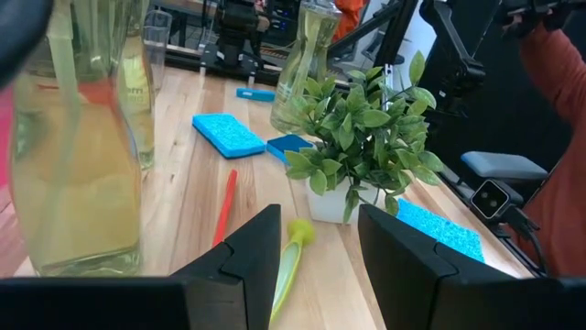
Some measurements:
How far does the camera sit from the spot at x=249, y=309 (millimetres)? around 63 millimeters
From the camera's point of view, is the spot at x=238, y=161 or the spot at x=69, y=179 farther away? the spot at x=238, y=161
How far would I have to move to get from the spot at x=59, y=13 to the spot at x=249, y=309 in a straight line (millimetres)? around 147 millimeters
